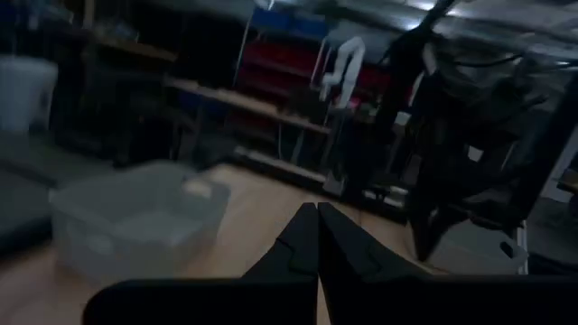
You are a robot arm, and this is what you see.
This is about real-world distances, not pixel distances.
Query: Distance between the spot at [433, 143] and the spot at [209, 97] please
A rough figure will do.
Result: ~113 inches.
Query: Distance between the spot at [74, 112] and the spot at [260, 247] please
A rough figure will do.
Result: ~116 inches.
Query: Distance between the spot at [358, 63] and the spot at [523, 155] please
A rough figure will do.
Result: ~79 inches.
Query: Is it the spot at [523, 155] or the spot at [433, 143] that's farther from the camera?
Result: The spot at [523, 155].
